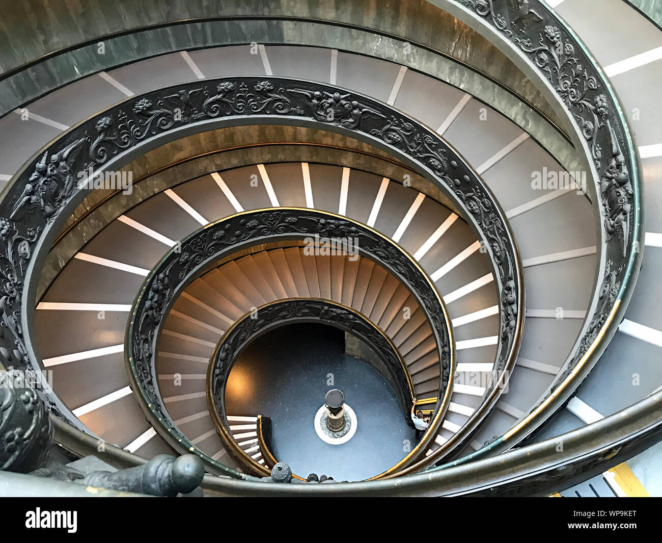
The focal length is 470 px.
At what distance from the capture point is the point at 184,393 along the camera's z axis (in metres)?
10.3

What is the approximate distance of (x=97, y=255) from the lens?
984 cm

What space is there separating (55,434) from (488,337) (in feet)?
24.1

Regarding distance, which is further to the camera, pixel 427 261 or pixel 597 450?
pixel 427 261

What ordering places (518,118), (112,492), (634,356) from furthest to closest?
(518,118), (634,356), (112,492)

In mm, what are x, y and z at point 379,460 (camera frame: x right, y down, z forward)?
(1273, 4932, 12227)

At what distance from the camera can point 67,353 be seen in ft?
27.6

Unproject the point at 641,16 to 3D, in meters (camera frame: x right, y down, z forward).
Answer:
(4.13, -3.39, 6.21)

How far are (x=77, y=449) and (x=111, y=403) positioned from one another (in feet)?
15.3

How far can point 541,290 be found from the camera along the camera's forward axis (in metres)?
7.09

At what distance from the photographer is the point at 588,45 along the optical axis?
615 cm

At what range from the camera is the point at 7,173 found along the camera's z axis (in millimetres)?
7203

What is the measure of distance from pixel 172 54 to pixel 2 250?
5.28 m

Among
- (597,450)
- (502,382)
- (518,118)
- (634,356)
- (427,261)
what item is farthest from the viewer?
(427,261)

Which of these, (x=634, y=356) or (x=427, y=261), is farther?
(x=427, y=261)

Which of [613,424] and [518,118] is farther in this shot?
[518,118]

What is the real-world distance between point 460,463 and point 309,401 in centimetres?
1027

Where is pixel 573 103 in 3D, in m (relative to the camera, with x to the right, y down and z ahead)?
(3.11, -2.15, 6.00)

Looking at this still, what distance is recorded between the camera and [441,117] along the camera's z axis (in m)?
9.20

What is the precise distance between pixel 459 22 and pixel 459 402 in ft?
23.2

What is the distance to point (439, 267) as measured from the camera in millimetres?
10273

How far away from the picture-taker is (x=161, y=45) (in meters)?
9.25

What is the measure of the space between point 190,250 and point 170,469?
8.45m
